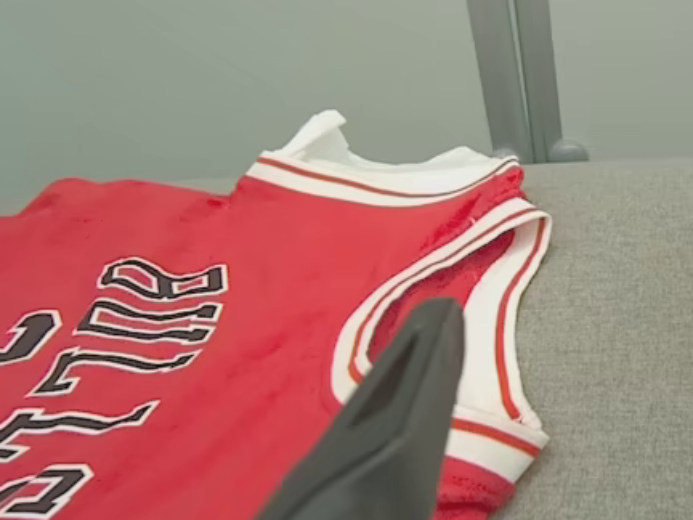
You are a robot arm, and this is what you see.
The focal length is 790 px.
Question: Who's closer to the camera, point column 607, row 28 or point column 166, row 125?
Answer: Point column 607, row 28 is in front.

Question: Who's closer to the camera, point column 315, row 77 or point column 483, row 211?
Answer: Point column 483, row 211 is in front.

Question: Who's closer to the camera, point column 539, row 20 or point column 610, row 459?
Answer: Point column 610, row 459 is in front.

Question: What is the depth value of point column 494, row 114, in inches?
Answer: Somewhere near 29.5 inches.

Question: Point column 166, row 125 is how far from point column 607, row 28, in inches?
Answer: I get 17.0 inches.

